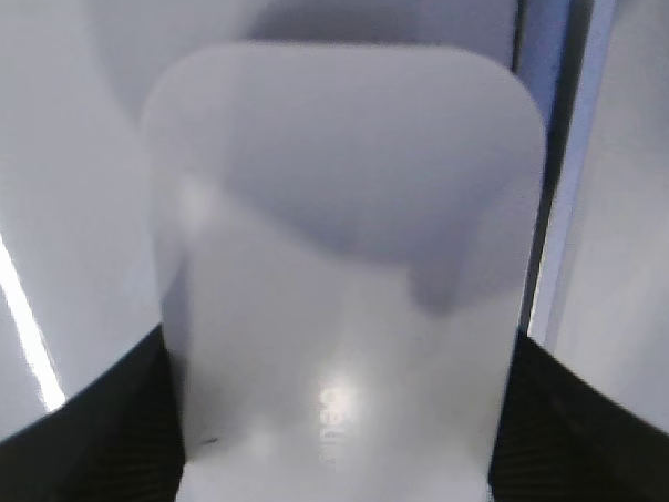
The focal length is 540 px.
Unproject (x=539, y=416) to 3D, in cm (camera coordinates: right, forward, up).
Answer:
(3.2, 8.7, -2.6)

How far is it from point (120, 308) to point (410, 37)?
0.11 metres

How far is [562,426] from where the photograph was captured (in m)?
0.08

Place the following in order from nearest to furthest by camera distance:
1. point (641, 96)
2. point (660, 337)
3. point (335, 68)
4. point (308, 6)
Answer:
point (335, 68) < point (308, 6) < point (641, 96) < point (660, 337)

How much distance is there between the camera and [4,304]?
0.16 meters

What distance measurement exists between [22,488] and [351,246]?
0.05 metres

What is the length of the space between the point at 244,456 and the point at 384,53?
7.7cm

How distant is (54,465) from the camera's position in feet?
0.22

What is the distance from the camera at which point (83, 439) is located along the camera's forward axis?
7.4cm

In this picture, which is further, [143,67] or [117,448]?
[143,67]

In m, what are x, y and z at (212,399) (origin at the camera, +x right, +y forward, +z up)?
(-0.022, 0.102, -0.027)

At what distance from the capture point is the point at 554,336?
178mm

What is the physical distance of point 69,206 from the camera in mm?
141

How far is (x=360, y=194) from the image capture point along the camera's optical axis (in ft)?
0.28

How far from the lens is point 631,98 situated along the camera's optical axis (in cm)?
13.3

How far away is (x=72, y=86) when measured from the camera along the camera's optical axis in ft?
0.41

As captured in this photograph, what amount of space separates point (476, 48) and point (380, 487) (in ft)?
0.30

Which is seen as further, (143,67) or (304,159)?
(143,67)

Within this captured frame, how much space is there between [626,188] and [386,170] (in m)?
0.10

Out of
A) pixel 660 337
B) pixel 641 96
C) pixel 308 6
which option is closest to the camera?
pixel 308 6

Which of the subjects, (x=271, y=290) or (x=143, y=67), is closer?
(x=271, y=290)

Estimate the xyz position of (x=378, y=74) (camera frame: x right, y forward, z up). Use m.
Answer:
(0.006, 0.078, 0.026)
